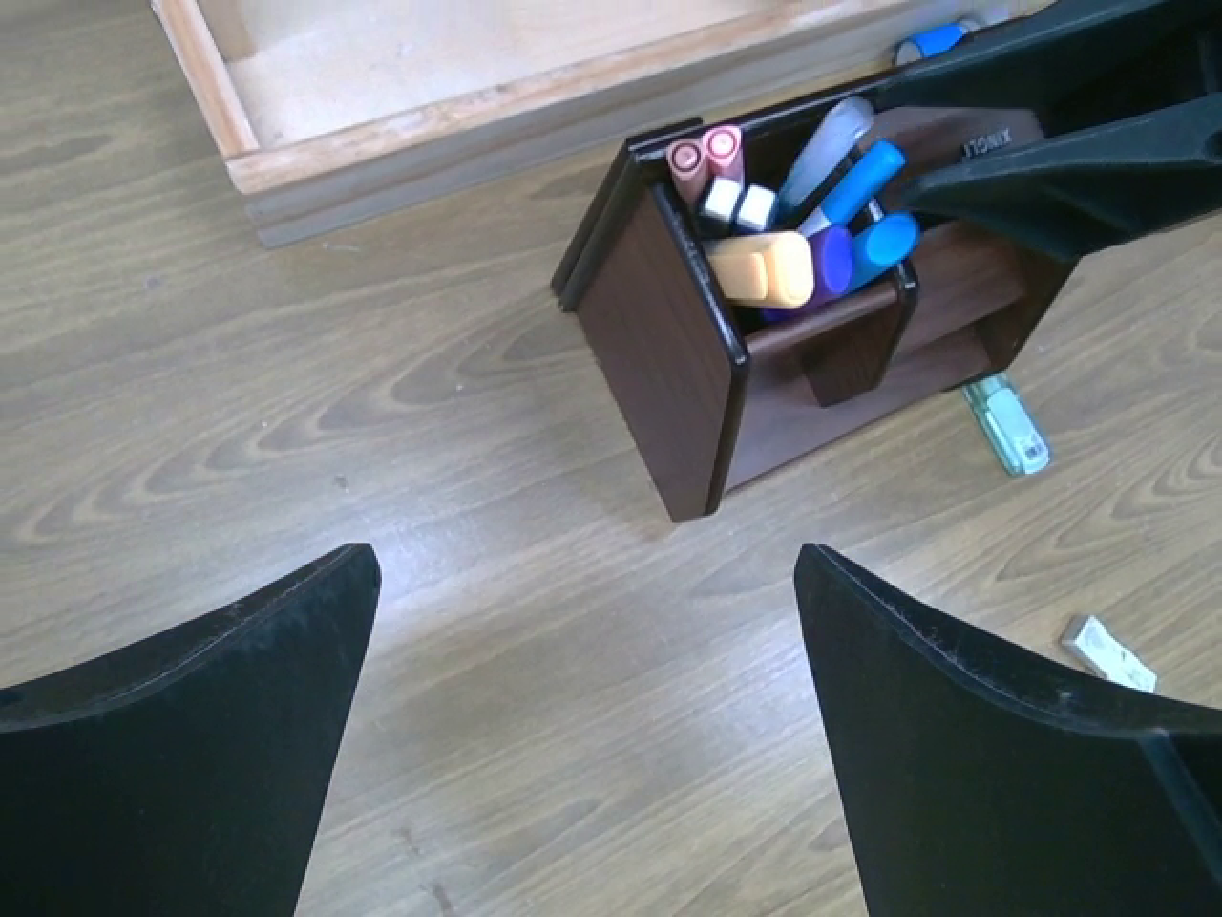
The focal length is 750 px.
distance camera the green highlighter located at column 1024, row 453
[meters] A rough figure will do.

0.41 meters

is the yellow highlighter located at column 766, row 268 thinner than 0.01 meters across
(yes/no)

No

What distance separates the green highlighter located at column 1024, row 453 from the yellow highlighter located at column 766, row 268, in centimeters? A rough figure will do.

26 centimeters

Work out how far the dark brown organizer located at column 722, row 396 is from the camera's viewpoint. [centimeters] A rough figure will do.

27 centimeters

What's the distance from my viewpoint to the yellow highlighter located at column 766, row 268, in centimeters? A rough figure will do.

23 centimeters

